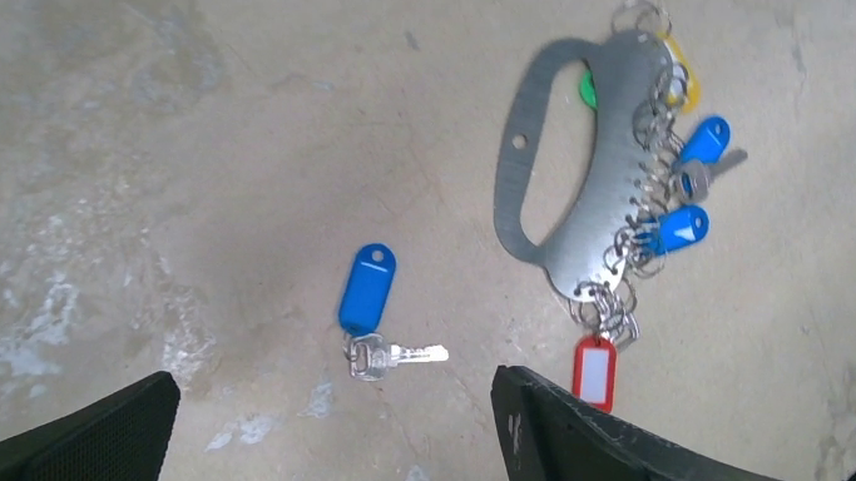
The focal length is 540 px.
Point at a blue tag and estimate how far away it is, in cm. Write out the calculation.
Pixel: (371, 276)
Opposite edges: (352, 335), (381, 244)
Size in pixels = sqrt((381 - 352)**2 + (335 - 244)**2) = 96 px
Actual size ~ 4.9 cm
Distance from the camera = focal length * actual size / size in pixels = 540 * 4.9 / 96 = 27.6 cm
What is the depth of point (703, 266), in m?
0.313
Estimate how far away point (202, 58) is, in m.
0.266
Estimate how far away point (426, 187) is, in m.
0.285
